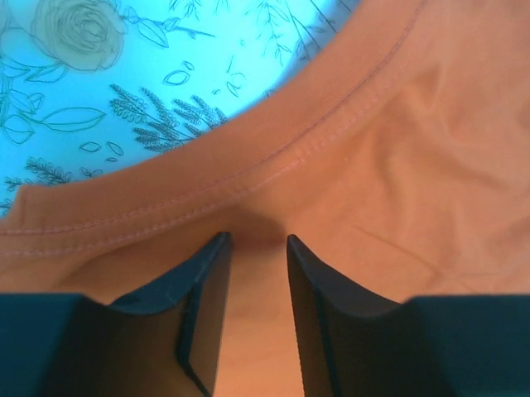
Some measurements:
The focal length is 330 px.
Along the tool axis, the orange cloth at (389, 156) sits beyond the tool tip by 34 millimeters.
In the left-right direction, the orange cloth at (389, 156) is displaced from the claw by 64 millimeters to the right.
